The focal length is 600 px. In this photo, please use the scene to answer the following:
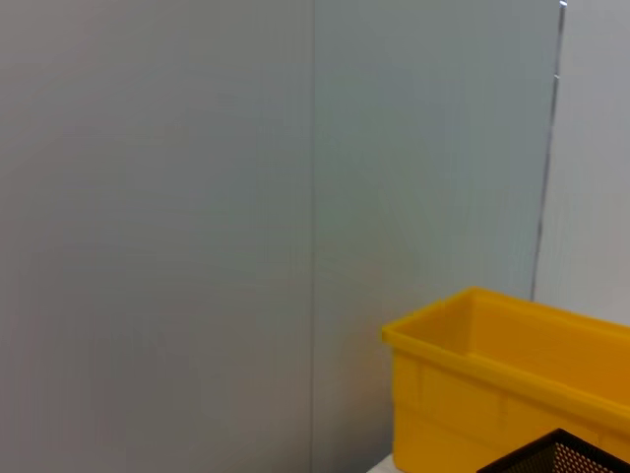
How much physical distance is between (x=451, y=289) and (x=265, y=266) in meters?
0.259

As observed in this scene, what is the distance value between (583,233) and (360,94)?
0.401 meters

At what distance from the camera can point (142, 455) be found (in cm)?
36.3

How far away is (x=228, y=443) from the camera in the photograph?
411mm

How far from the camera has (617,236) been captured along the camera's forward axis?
69.2cm

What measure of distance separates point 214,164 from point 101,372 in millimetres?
135

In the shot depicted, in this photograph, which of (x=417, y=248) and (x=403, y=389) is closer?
(x=403, y=389)

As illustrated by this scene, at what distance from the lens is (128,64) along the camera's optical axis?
31.3 cm

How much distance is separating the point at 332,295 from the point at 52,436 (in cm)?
21.8

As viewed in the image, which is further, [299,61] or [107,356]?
[299,61]

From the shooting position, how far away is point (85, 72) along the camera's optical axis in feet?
0.979

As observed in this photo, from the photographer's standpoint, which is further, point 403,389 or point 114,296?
point 403,389

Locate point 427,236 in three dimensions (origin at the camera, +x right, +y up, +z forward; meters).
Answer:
(0.110, 0.002, 0.550)

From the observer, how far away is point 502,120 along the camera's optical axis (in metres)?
0.617

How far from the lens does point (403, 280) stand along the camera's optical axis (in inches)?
20.91

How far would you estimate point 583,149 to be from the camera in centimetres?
69.2

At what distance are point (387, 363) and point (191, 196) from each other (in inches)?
10.43

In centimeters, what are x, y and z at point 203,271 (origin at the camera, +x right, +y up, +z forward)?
(-6.5, -2.0, 36.9)

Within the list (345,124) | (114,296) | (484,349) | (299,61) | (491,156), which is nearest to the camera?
(114,296)

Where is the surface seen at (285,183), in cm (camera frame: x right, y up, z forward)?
(-1.5, 3.7, 40.7)

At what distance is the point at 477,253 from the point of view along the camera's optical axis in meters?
0.629

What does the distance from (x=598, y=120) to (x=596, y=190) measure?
0.079 meters

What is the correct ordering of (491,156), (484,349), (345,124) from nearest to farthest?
1. (345,124)
2. (484,349)
3. (491,156)
